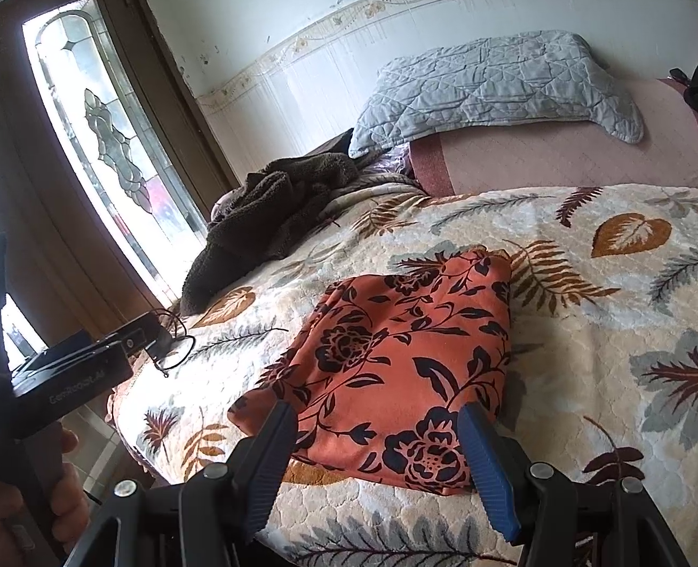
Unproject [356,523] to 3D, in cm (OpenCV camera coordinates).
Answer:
(0.2, 20.2, 22.7)

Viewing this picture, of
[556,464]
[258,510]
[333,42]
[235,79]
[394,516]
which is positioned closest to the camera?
[258,510]

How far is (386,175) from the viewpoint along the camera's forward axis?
80.2 cm

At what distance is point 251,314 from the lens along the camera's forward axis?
58.3cm

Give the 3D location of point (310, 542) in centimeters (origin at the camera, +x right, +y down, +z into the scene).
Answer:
(-4.0, 23.3, 23.1)

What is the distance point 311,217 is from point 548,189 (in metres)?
0.538

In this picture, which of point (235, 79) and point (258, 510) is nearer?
point (258, 510)

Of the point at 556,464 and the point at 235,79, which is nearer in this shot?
the point at 556,464

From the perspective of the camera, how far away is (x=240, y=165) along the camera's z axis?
1347 mm

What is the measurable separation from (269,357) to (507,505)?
0.415m

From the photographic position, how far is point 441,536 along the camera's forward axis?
190 millimetres

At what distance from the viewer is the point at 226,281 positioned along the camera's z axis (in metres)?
0.728

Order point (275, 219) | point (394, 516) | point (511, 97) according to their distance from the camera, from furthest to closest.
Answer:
point (275, 219) → point (511, 97) → point (394, 516)

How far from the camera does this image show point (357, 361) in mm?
310

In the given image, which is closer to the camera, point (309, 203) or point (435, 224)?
point (435, 224)

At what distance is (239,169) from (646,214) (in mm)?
1431

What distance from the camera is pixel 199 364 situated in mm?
515

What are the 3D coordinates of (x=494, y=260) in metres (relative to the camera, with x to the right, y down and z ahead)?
(0.168, -0.030, 0.357)

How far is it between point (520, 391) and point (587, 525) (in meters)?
0.238

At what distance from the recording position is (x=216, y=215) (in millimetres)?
874

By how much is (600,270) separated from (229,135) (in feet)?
4.666

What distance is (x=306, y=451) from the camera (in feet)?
0.820

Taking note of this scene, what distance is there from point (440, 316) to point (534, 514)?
263mm
